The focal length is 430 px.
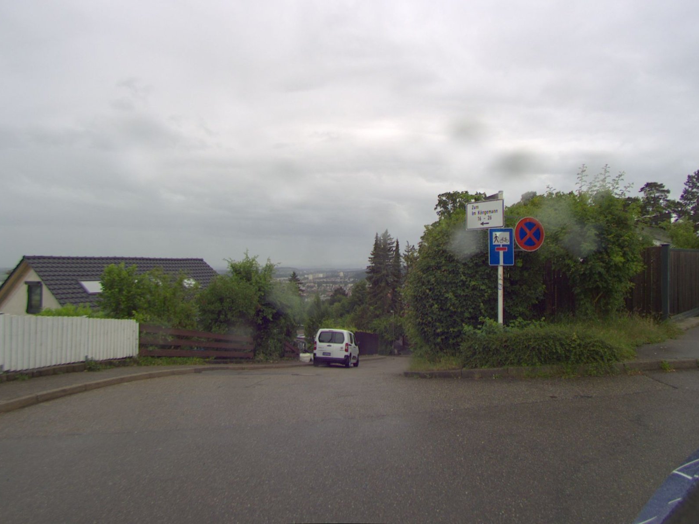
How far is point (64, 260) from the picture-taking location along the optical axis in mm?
20853

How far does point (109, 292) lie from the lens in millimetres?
11046

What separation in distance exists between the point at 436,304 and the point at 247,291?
10324 millimetres

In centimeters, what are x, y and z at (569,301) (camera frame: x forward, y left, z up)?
(898, -448, -76)

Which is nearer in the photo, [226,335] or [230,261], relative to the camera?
[226,335]

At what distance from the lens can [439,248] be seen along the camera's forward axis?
8.76 meters

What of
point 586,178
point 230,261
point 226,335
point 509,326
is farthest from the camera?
point 230,261

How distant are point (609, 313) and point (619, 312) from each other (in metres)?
0.16

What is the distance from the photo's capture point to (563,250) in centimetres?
750

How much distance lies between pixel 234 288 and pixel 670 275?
13105 millimetres

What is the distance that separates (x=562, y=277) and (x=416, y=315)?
124 inches

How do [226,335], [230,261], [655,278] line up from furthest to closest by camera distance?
1. [230,261]
2. [226,335]
3. [655,278]

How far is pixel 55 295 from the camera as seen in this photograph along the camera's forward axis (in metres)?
18.3

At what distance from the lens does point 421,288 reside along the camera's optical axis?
28.2 ft

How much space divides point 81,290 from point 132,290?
10384mm

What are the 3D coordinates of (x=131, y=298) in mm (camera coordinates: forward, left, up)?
(11505, 5843, -938)

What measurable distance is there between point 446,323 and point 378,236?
61.9 meters

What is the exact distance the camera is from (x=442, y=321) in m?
8.38

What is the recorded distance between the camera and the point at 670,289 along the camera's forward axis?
27.1 feet

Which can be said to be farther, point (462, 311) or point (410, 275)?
point (410, 275)

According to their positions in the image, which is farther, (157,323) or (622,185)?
(157,323)

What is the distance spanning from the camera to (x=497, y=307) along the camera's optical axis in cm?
803

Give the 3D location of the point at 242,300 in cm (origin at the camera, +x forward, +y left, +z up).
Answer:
(1638, 406, -141)
